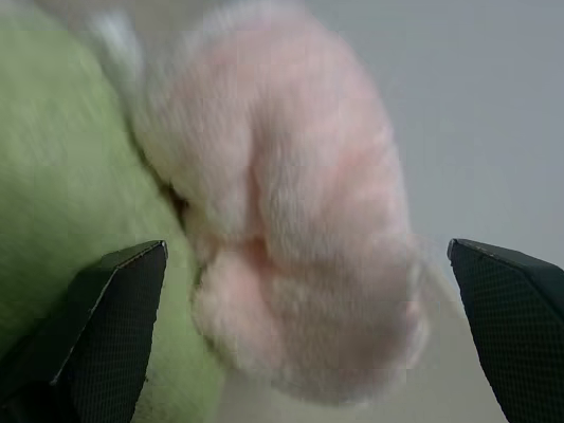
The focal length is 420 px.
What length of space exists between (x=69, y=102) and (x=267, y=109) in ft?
0.157

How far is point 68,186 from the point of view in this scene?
0.295 ft

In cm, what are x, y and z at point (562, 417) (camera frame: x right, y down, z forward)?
(4.4, 3.2, 6.5)

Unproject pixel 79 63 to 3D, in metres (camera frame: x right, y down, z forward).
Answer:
(-0.053, -0.039, 0.108)

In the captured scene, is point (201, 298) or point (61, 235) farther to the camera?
point (201, 298)

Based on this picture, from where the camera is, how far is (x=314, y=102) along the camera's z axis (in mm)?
100

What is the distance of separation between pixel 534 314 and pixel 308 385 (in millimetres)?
59

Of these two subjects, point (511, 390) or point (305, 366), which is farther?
point (305, 366)

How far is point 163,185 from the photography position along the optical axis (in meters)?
0.115

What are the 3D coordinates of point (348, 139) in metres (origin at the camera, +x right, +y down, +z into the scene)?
(0.016, -0.018, 0.103)

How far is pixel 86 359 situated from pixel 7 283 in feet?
0.086

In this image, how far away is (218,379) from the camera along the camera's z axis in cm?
12.1

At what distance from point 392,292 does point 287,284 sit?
0.087 feet

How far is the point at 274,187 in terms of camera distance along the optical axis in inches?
3.82

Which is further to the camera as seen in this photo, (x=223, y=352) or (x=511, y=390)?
(x=223, y=352)

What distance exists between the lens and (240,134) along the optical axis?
97mm

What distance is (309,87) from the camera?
0.101 meters

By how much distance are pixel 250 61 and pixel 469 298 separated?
0.076 metres

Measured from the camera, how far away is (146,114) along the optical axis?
4.12 inches

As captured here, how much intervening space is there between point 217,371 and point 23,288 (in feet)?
0.200

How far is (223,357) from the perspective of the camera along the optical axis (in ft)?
0.389
